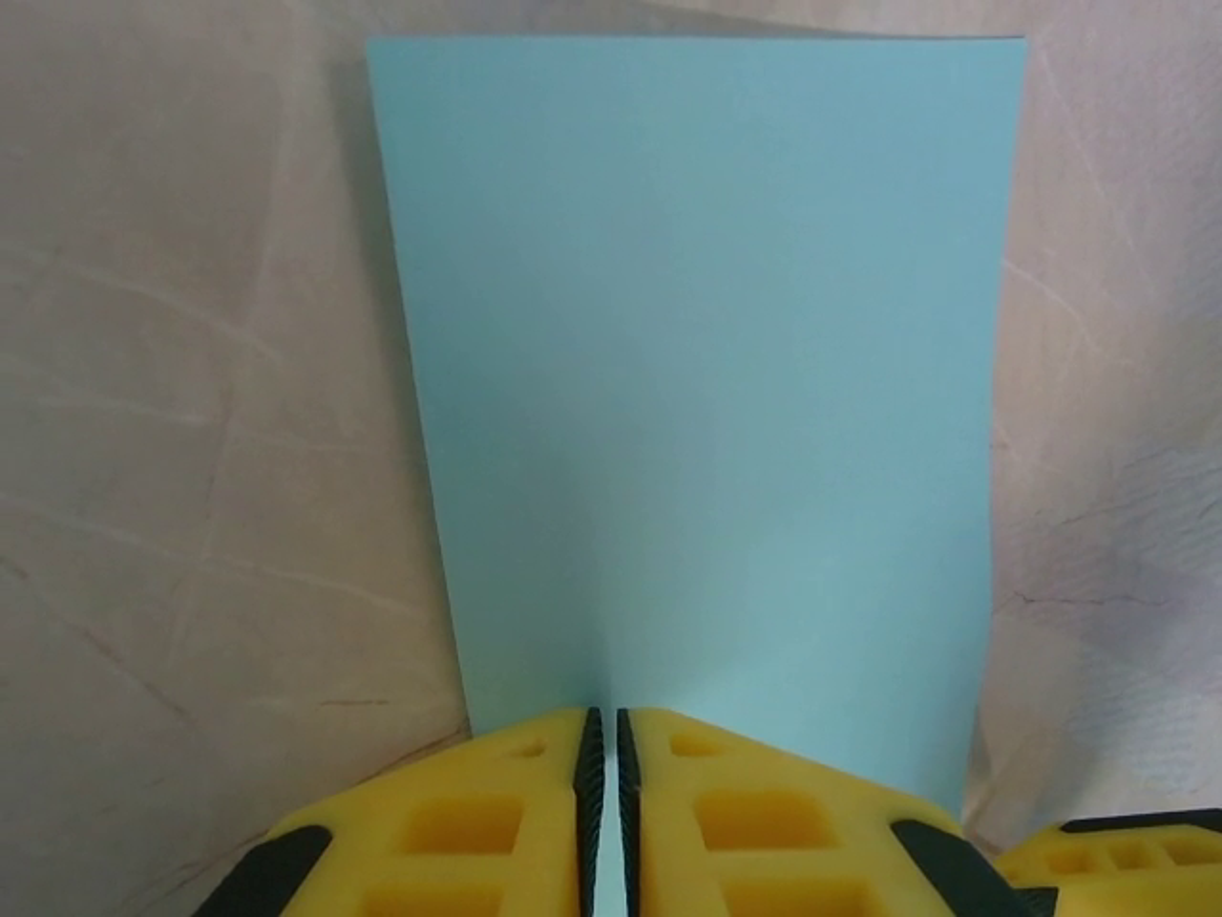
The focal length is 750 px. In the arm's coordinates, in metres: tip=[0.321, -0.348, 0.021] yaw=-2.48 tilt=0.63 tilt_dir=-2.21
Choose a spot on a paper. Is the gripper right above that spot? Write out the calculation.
Paper: at (707, 383)
Going straight down, the gripper lands at: (595, 735)
Error right in the picture ≈ 0.015 m
Error up in the picture ≈ 0.044 m
Picture right, in the arm's axes = (cos(yaw), sin(yaw)) = (cos(-2.48), sin(-2.48)) = (-0.789, -0.614)
Picture up, in the arm's axes = (-sin(yaw), cos(yaw)) = (0.614, -0.789)
Move = error right · picture right + error up · picture up = 0.015 · (-0.789, -0.614) + 0.044 · (0.614, -0.789) = (0.015, -0.044) m
New position = tip + move = (0.321, -0.348) + (0.015, -0.044) = (0.336, -0.392) m
Length of the move = √(0.015² + (-0.044)²) = 0.046 m
Lined up (within 0.02 m)? 0.046 ≥ 0.02, so no
